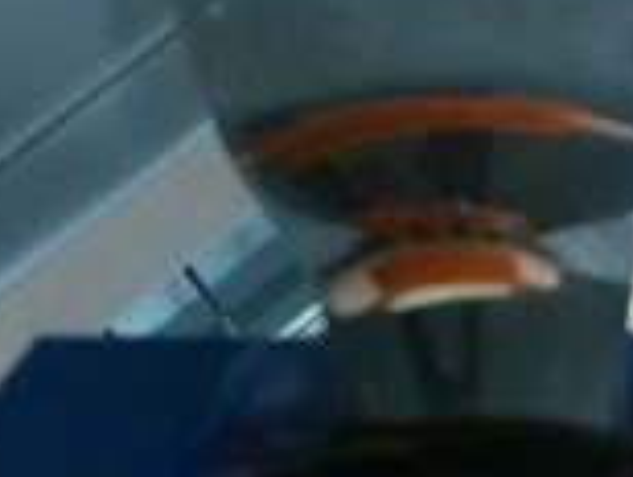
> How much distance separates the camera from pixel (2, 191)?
5 inches
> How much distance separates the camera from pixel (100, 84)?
5 inches
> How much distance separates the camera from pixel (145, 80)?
5 inches
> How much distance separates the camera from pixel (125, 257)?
5 inches
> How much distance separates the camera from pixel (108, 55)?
5 inches
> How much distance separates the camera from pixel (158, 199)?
5 inches
